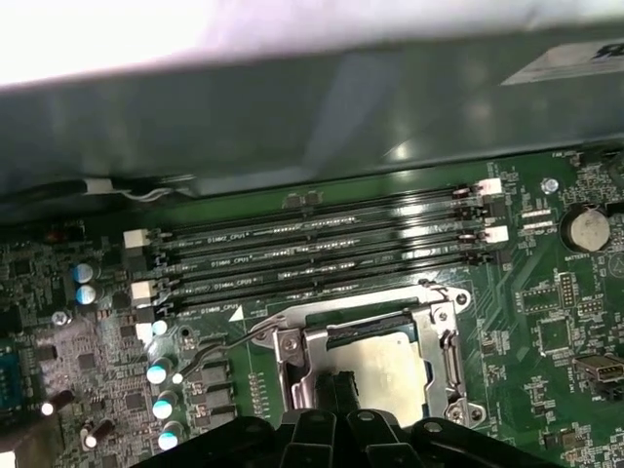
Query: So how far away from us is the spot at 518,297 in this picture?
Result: It's roughly 18.6cm from the lens.
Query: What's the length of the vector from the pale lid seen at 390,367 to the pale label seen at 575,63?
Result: Straight line: 13.4cm.
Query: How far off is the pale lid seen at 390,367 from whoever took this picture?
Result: Estimated at 17.1cm.
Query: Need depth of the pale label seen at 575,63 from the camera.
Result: Estimated at 7.2cm.
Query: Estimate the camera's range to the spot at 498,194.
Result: 16.6cm, roughly.
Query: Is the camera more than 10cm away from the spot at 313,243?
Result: Yes
